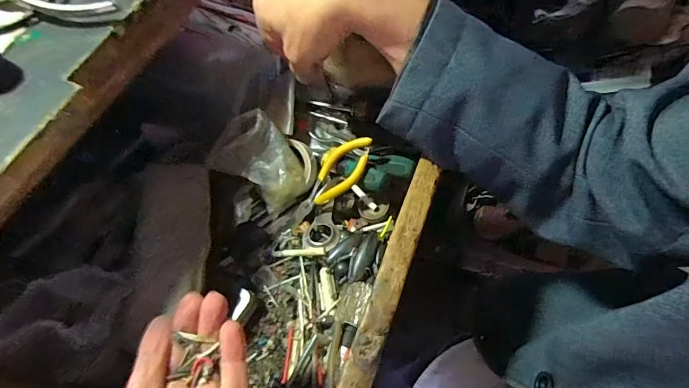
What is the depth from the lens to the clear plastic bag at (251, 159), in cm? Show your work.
Edges: (223, 130), (307, 189)
Actual size across the view ≈ 10.0 cm
Apparent size = √((307 - 223)² + (189 - 130)²) = 103 px
Focal length ≈ 400 px
Depth = focal length × actual size / apparent size = 400 × 10.0 / 103 = 38.8 cm
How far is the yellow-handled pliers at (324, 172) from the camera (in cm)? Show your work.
Edges: (371, 138), (296, 217)
Actual size across the view ≈ 10.6 cm
Apparent size = √((371 - 296)² + (217 - 138)²) = 109 px
Depth = focal length × actual size / apparent size = 400 × 10.6 / 109 = 38.9 cm
